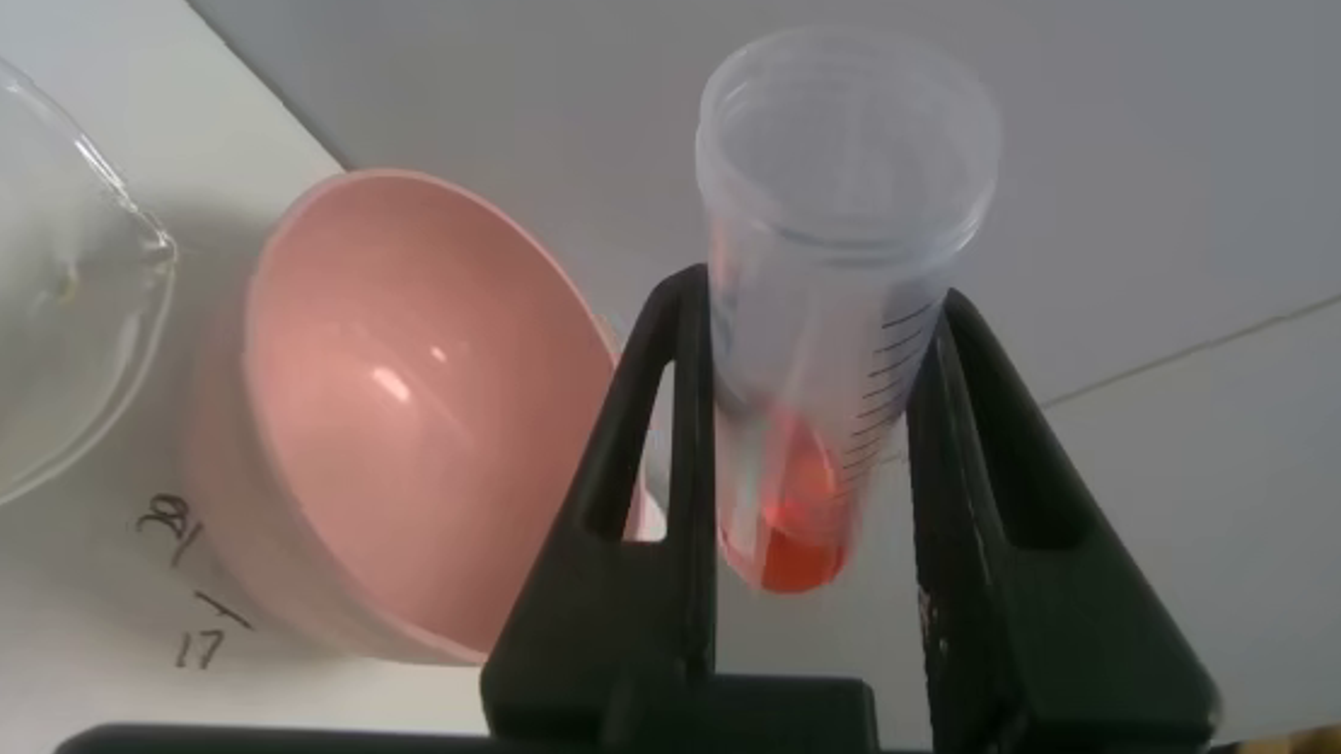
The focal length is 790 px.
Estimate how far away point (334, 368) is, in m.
0.255
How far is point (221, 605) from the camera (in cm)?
21.5
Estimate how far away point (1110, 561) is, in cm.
7.5
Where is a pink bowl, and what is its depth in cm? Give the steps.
Pixel: (390, 431)
Edge pixels: (288, 620), (487, 206)
Apparent span = √((487 − 288)² + (620 − 206)²) = 459 px
Real span ≈ 13.8 cm
Depth = focal length × real span / apparent span = 790 × 13.8 / 459 = 23.8 cm
